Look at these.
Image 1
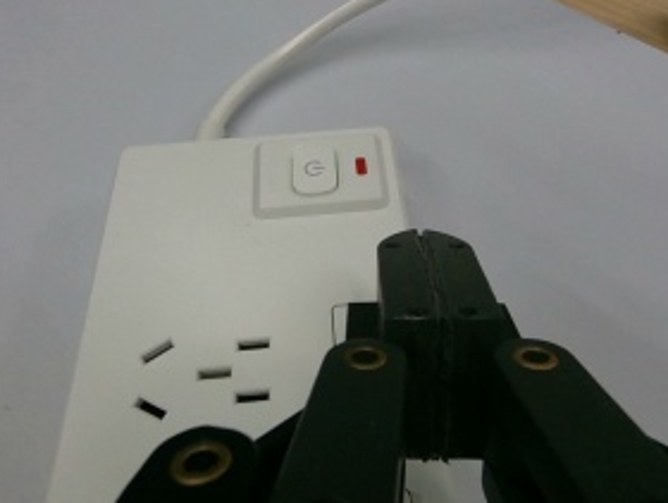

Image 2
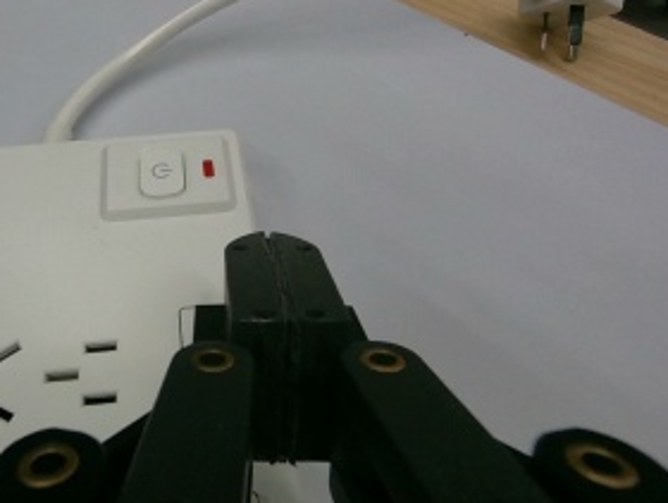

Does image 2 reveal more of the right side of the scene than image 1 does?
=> Yes.
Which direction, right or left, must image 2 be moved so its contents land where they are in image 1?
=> Right.
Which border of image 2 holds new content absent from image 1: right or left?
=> Right.
